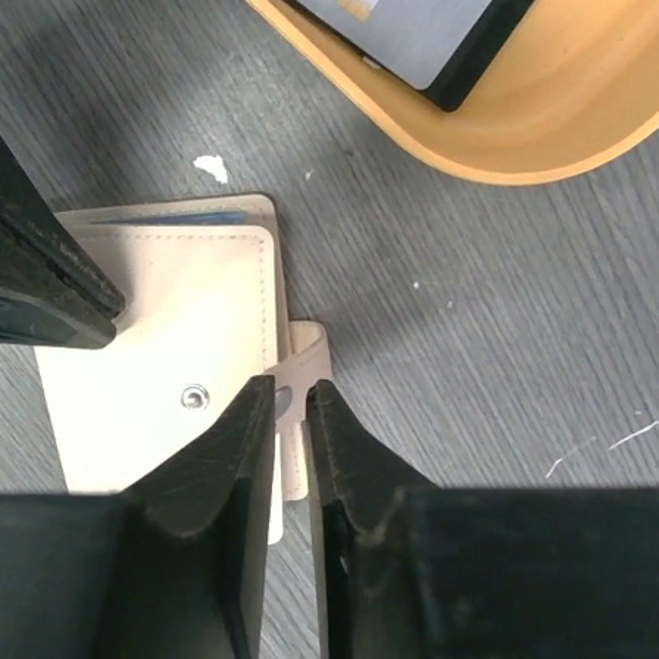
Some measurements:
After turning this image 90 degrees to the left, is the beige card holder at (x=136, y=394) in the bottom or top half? Bottom
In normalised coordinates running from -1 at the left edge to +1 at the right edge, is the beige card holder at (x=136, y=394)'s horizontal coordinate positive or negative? Negative
